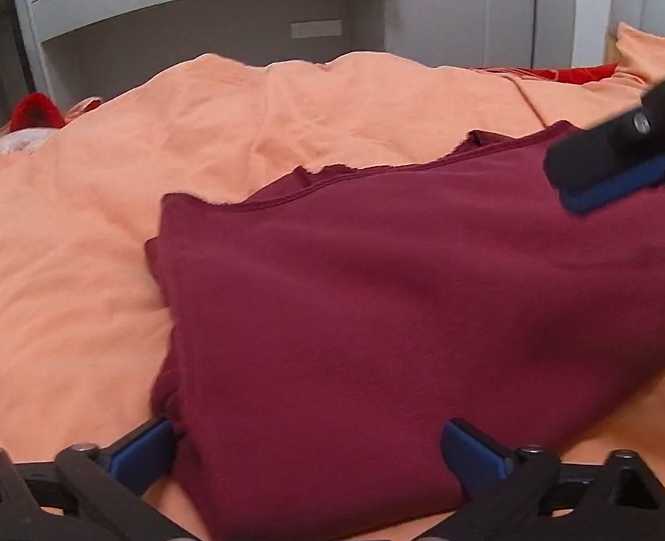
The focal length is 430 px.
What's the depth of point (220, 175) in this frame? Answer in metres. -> Maybe 0.350m.
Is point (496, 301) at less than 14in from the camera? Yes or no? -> Yes
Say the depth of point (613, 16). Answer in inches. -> That's 45.0in.
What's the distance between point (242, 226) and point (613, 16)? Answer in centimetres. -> 175.2cm or so.
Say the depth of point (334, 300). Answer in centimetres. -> About 17.0cm from the camera.
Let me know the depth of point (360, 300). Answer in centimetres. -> About 16.7cm from the camera.
